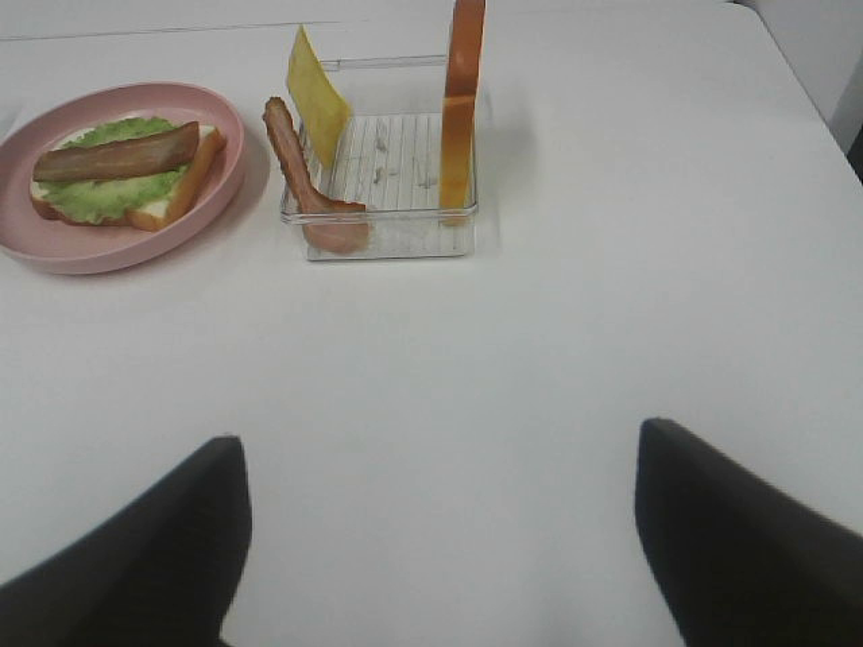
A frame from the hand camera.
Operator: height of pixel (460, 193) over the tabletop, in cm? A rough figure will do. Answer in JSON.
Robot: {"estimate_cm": 4}
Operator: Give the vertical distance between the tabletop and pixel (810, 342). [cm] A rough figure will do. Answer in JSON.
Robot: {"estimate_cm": 0}
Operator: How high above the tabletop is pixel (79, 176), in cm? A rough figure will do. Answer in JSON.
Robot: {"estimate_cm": 3}
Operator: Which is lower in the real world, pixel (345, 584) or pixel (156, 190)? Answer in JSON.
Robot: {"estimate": "pixel (345, 584)"}
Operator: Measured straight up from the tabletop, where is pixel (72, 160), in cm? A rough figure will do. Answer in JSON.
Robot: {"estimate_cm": 3}
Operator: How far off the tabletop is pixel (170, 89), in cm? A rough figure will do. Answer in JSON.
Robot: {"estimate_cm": 3}
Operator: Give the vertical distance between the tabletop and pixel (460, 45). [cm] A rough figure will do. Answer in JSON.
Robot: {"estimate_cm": 13}
